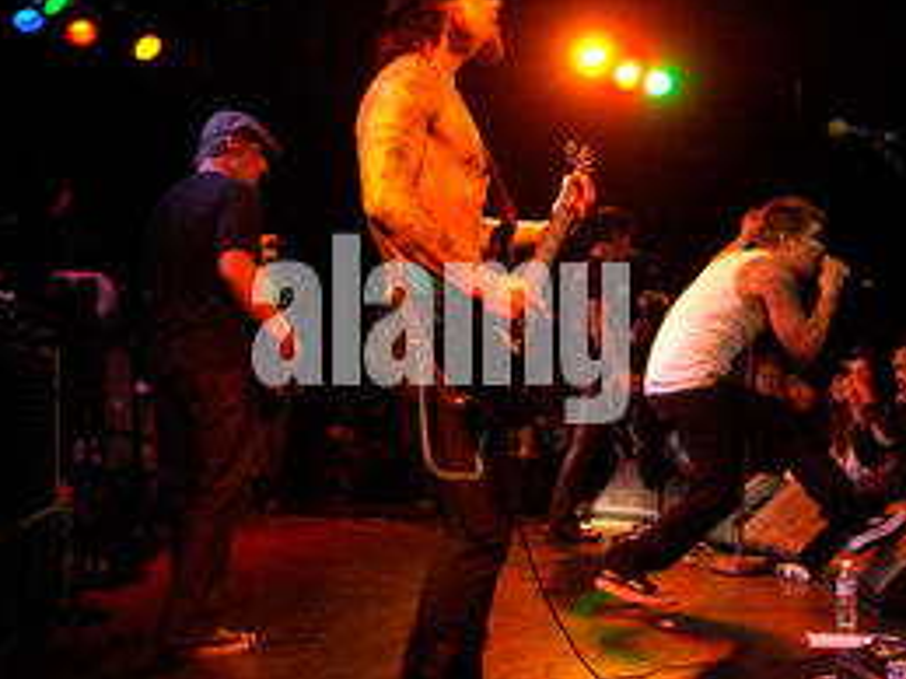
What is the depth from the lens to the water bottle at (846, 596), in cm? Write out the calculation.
Edges: (846, 559), (845, 632)
Actual size parallel to the image plane ≈ 32.3 cm
Apparent size = √((846 − 845)² + (632 − 559)²) = 73 px
Focal length ≈ 870 px
Depth = focal length × actual size / apparent size = 870 × 32.3 / 73 = 384.9 cm
